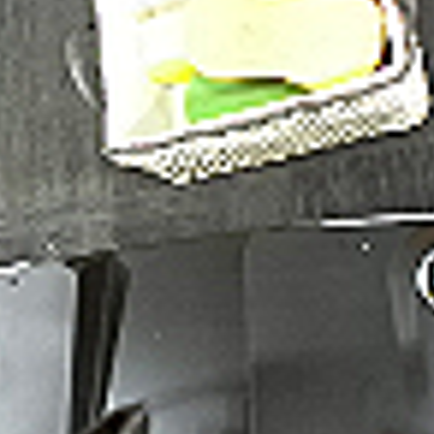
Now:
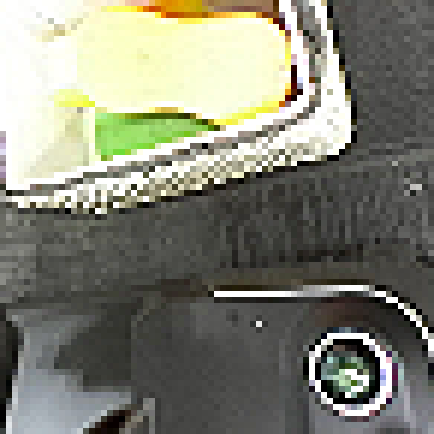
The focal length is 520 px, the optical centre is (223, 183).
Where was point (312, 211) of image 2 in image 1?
[389, 179]
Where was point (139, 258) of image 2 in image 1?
[216, 224]
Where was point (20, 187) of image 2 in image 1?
[122, 145]
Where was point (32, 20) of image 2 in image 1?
[131, 2]
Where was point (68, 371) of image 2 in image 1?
[177, 301]
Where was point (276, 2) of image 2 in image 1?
out of view
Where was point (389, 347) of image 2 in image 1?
out of view
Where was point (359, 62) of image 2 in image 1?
out of view
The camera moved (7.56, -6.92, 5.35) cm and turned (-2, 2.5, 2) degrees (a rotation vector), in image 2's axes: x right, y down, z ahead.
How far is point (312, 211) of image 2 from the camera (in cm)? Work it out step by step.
In image 1: (389, 179)
Lens distortion: small
Without the rotation = (389, 179) rotated by (2, -2.5, -2) degrees = (364, 156)
Disparity in y = 156 - 211 = -55 px
Pixels from centre = 156 - 183 = -27 px
Depth = (focal length * move down - pixels from centre * move ahead) / disparity = (520 * (-6.92) - (-27) * 5.35) / (-55) = (-3598.4 - (-144.45)) / (-55) = -3453.95 / (-55) = 62.8 cm
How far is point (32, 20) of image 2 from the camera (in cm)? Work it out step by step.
In image 1: (131, 2)
Lens distortion: small
Without the rotation = (131, 2) rotated by (2, -2.5, -2) degrees = (99, -17)
Disparity in x = 99 - 32 = 67 px
Pixels from centre = 99 - 223 = -124 px
Depth = (focal length * move right - pixels from centre * move ahead) / disparity = (520 * 7.56 - (-124) * 5.35) / 67 = (3931.2 - (-663.4)) / 67 = 4594.6 / 67 = 68.6 cm
